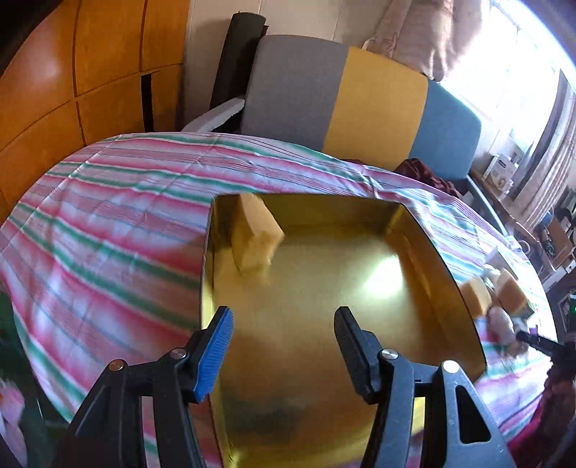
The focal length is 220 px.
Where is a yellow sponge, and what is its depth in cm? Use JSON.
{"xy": [257, 236], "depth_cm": 20.5}
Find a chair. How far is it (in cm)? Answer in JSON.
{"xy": [346, 94], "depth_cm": 70.5}
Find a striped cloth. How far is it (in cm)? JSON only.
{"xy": [108, 223], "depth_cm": 25.6}
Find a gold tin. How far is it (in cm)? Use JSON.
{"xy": [446, 284], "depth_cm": 22.3}
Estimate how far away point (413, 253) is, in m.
0.287
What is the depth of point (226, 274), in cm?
23.8
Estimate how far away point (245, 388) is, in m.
0.168
